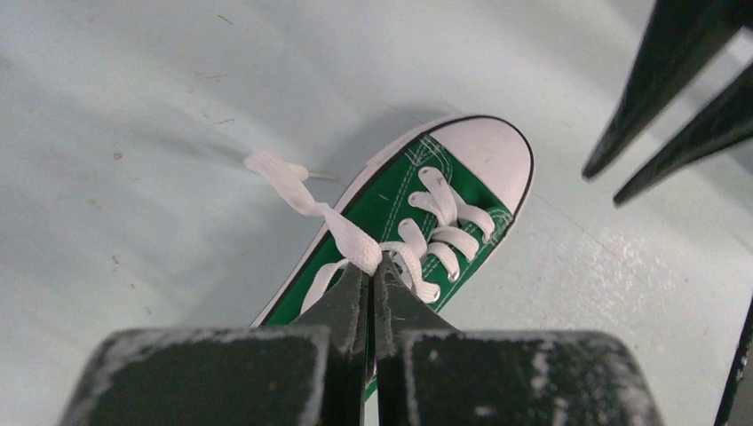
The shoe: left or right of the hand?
I'm going with right.

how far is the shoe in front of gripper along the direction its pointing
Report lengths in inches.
About 1.9in.

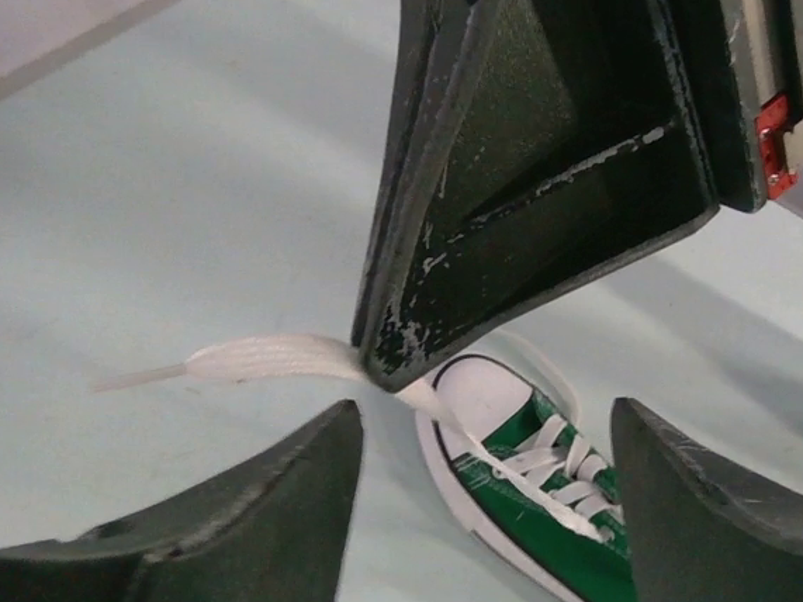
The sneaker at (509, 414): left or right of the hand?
I'm going with right.

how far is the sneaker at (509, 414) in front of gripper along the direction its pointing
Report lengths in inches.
About 4.6in.

